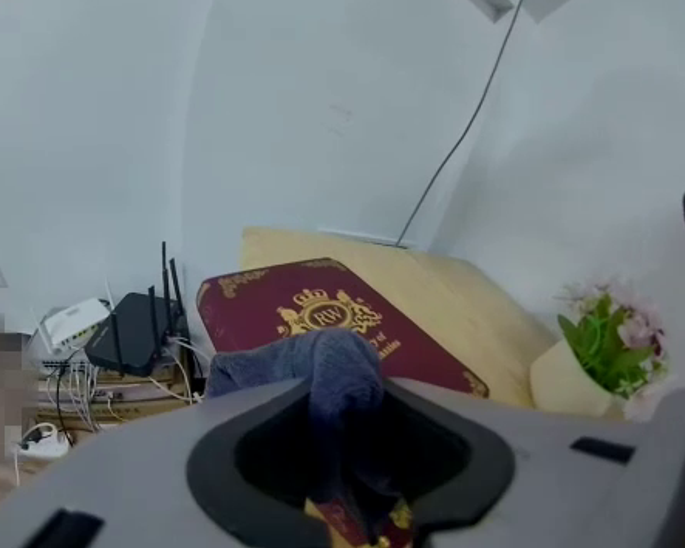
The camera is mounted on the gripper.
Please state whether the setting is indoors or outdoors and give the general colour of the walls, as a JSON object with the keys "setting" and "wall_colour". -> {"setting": "indoors", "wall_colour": "white"}
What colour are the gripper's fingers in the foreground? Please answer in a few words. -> They are black.
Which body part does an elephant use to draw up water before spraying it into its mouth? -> An elephant uses its trunk to draw up water.
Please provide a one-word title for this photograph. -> Workspace
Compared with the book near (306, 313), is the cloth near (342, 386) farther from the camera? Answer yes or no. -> no
